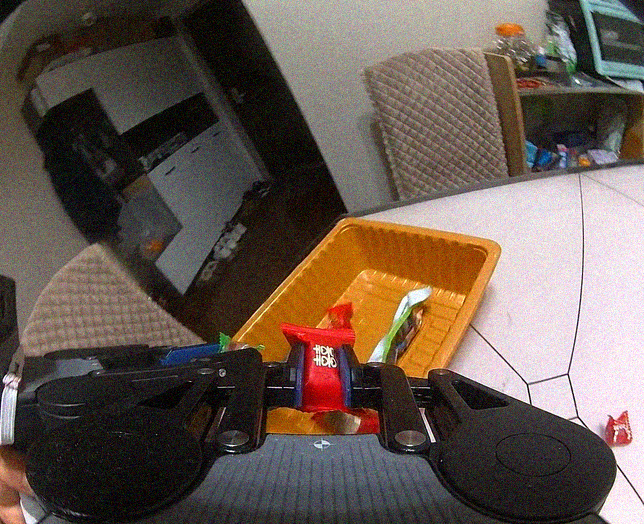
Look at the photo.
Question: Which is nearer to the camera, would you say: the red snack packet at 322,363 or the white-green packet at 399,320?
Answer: the red snack packet

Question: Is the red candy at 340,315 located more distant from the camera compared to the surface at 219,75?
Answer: no

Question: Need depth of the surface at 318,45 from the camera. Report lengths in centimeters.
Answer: around 92.2 cm

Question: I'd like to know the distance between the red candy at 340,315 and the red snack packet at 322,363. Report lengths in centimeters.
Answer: around 23.4 cm

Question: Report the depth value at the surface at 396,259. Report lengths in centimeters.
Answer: around 36.3 cm

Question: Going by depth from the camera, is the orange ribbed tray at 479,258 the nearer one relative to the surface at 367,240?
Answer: yes

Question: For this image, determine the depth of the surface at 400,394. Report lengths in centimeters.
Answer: around 7.6 cm

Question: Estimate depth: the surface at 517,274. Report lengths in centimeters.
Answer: around 30.2 cm

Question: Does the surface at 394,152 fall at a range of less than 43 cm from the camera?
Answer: no

